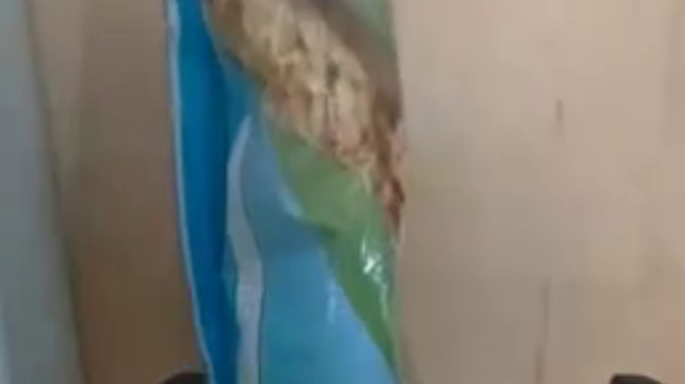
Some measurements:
1. i need the depth for the spot at <219, 118>
approximately 12.1 centimeters
2. Need depth of the spot at <33, 14> from the camera.
approximately 13.5 centimeters
3. How far into the scene is the spot at <507, 81>, counting from the camera?
approximately 14.2 centimeters
4. Is it the case that the spot at <518, 241> lies farther from the camera than the spot at <361, 241>?
yes
